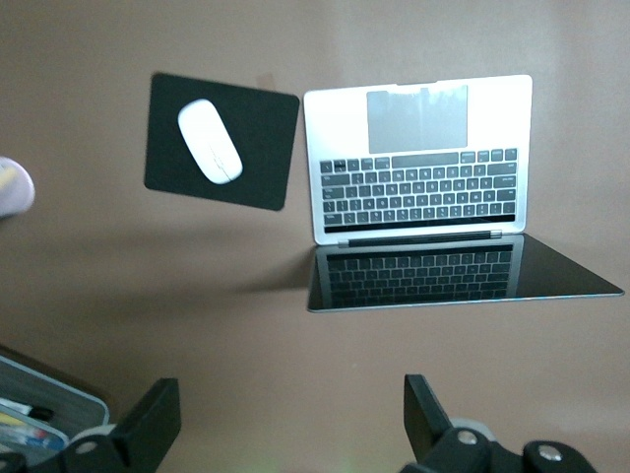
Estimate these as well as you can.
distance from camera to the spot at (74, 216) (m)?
Approximately 0.565 m
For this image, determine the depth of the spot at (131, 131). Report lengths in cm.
Approximately 53.5 cm
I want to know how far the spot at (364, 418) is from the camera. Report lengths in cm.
Approximately 62.3 cm
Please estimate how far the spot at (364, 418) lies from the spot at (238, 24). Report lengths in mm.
Approximately 617 mm
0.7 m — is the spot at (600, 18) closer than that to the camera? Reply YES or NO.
YES
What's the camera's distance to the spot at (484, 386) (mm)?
Approximately 603 mm
